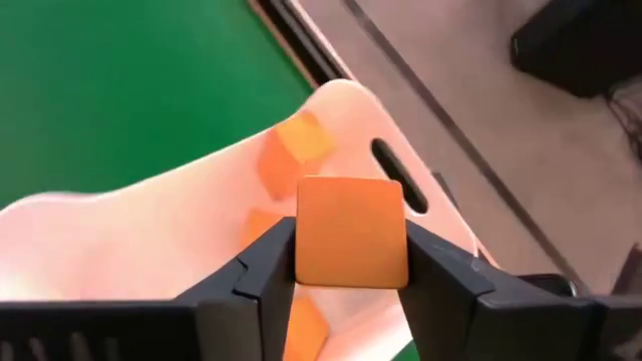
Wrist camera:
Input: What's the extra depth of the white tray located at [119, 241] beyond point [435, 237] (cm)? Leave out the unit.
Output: 8.8
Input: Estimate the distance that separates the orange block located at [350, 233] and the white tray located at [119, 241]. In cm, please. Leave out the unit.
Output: 14.8
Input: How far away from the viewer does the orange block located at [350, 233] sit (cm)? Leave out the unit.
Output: 8.9
